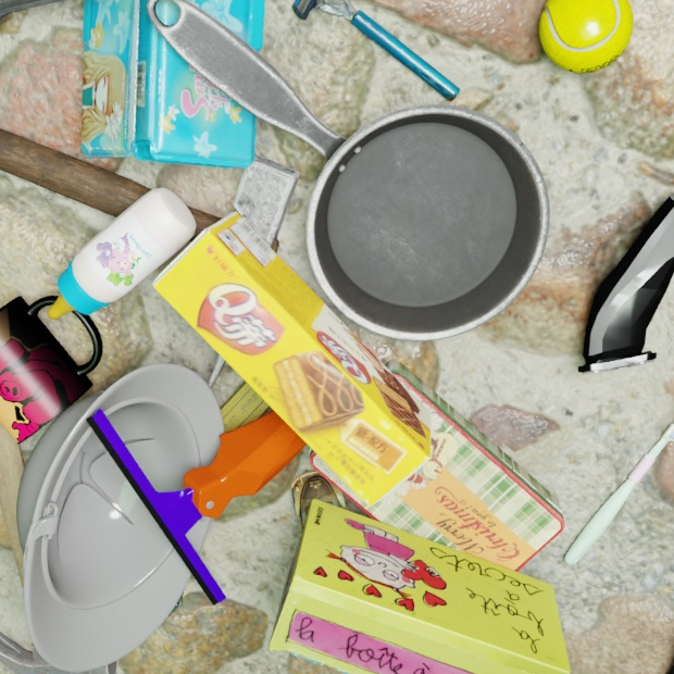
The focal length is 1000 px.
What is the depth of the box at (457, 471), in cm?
85.4
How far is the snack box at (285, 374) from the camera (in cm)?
75.6
